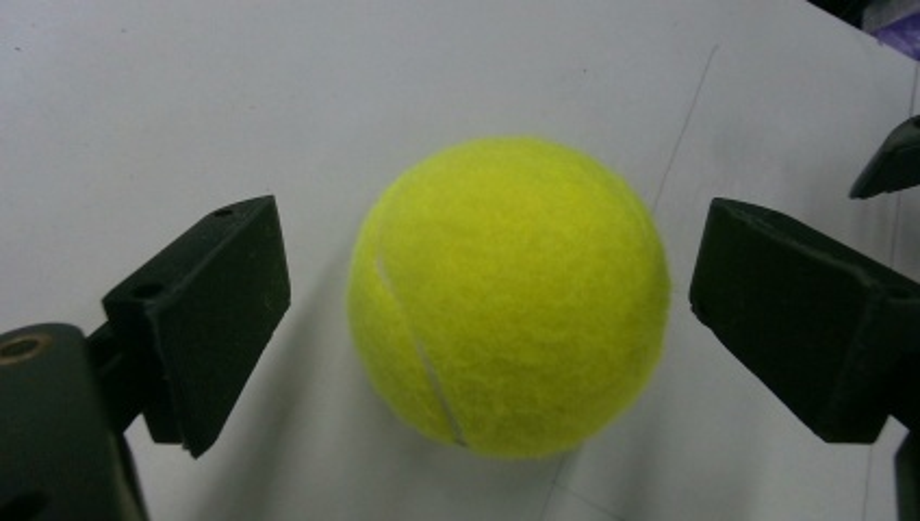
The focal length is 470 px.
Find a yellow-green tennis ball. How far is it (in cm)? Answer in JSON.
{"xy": [508, 283], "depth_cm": 7.2}
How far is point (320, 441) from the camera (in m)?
0.115
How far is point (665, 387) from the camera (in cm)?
14.1
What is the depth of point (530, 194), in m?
0.076
